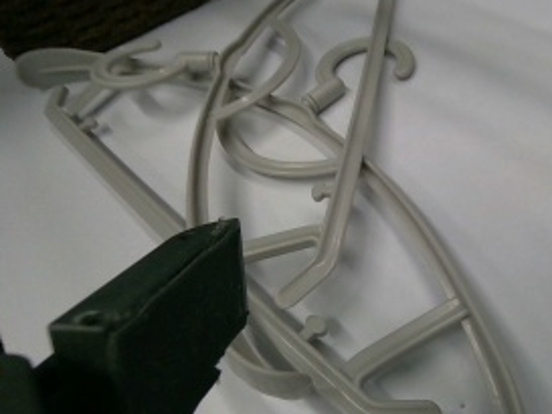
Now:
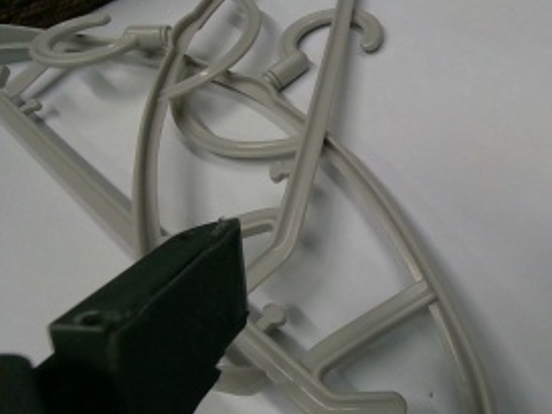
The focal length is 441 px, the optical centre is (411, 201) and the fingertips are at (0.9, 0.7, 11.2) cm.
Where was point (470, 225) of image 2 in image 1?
[499, 246]
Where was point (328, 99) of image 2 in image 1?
[365, 123]
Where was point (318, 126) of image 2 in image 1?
[356, 148]
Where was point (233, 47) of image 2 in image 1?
[275, 72]
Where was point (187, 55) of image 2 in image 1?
[231, 79]
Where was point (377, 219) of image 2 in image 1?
[411, 238]
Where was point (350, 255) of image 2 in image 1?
[386, 272]
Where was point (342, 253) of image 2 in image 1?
[378, 270]
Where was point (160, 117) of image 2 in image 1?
[209, 137]
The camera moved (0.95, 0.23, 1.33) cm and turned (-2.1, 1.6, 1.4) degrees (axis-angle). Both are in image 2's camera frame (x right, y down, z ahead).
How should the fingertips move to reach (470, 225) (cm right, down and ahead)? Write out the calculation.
Match in image 1: (499, 246)
Lens distortion: small
Without the rotation = (499, 246) rotated by (2.1, -1.6, -1.4) degrees = (487, 228)
Disparity in x = 487 − 470 = 17 px
Pixels from centre = 487 − 411 = 76 px
Depth = (focal length × move right − pixels from centre × move ahead) ÷ disparity = (441 × 0.95 − 76 × 1.33) ÷ 17 = (418.95 − 101.08) ÷ 17 = 317.87 ÷ 17 = 18.7 cm
Right of the camera = (x − centre x) × depth ÷ focal length = (470 − 411) × 18.7 ÷ 441 = 2.5 cm
Down from the camera = (y − centre y) × depth ÷ focal length = (225 − 201) × 18.7 ÷ 441 = 1.0 cm
From the fingertips = (right, down, depth) − fingertips = (2.5, 1.0, 18.7) − (0.9, 0.7, 11.2) = (1.6, 0.3, 7.5) cm
Would the fingertips close on that exact spot? no
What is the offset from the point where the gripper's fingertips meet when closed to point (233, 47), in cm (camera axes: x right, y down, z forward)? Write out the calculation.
Match in image 1: (275, 72)
Lens distortion: small
Without the rotation = (275, 72) rotated by (2.1, -1.6, -1.4) degrees = (256, 57)
Disparity in x = 256 − 233 = 23 px
Pixels from centre = 256 − 411 = -155 px
Depth = (focal length × move right − pixels from centre × move ahead) ÷ disparity = (441 × 0.95 − (-155) × 1.33) ÷ 23 = (418.95 − (-206.15)) ÷ 23 = 625.1 ÷ 23 = 27.2 cm
Right of the camera ≈ -11.1 cm
Down from the camera ≈ -9.6 cm
From the fingertips = (right, down, depth) − fingertips = (-11.1, -9.6, 27.2) − (0.9, 0.7, 11.2) = (-12.0, -10.3, 16.0) cm
Would the fingertips close on that exact spot? no
